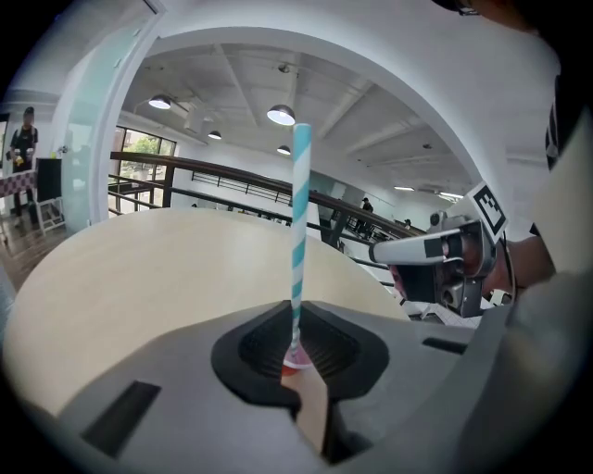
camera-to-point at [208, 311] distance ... 7 inches
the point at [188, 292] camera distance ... 8 inches
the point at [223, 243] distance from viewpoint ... 16 inches
